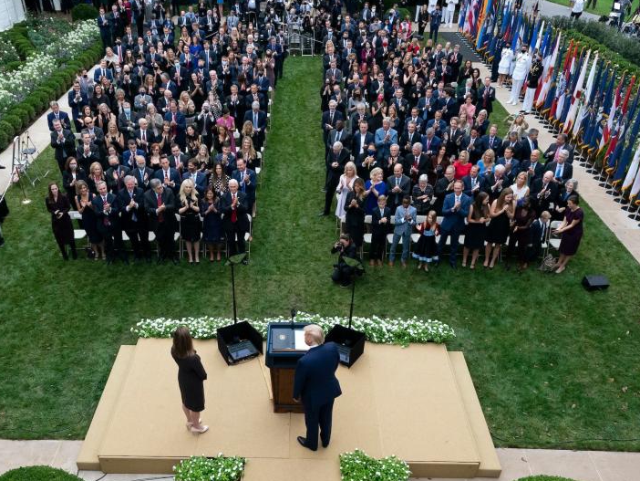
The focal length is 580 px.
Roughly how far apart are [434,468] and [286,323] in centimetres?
258

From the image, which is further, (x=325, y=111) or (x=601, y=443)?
(x=325, y=111)

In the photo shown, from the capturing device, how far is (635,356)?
9263 millimetres

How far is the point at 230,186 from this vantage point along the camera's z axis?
34.4 ft

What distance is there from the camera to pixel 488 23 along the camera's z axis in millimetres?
24913

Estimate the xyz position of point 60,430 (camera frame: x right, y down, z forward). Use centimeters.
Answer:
(-349, 255, 765)

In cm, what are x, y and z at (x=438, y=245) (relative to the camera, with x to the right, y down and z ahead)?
(229, 11, 1119)

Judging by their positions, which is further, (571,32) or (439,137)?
(571,32)

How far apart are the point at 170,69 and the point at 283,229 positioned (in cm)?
836

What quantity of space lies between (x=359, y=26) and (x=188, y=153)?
11.9m

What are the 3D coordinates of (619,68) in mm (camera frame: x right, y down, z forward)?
(9484, -5420, 18675)

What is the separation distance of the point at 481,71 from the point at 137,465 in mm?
21182

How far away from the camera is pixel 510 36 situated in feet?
75.4

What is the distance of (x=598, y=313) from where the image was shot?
10.2 m

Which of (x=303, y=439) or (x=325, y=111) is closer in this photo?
(x=303, y=439)

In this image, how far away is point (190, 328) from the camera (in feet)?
29.4

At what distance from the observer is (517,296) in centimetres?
1057

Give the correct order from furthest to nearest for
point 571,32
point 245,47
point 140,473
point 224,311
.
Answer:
point 571,32 > point 245,47 > point 224,311 > point 140,473

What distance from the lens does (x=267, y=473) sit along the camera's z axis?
6.76 m

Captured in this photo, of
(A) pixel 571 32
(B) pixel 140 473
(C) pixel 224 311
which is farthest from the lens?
(A) pixel 571 32

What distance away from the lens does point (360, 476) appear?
6699mm

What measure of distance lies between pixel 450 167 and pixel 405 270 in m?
2.14

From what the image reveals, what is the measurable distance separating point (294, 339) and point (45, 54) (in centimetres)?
1991
